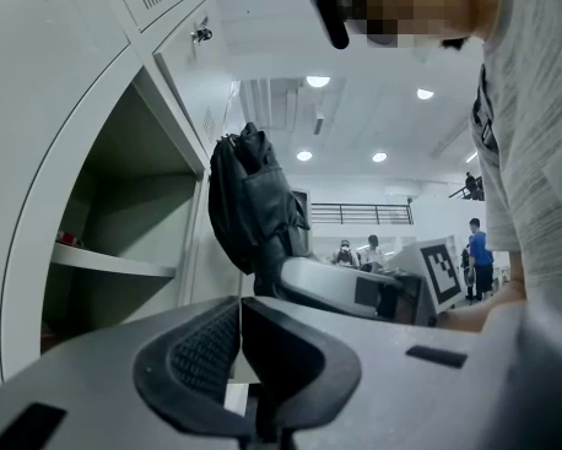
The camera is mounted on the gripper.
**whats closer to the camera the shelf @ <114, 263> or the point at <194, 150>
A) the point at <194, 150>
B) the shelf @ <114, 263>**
B

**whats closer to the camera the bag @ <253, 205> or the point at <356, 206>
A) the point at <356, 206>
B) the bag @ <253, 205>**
B

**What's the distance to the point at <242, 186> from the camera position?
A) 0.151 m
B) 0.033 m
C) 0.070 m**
A

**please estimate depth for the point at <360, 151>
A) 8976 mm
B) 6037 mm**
B

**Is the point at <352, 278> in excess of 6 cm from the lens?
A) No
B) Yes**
B

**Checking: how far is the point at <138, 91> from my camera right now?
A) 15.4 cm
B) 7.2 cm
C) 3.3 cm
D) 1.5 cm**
A

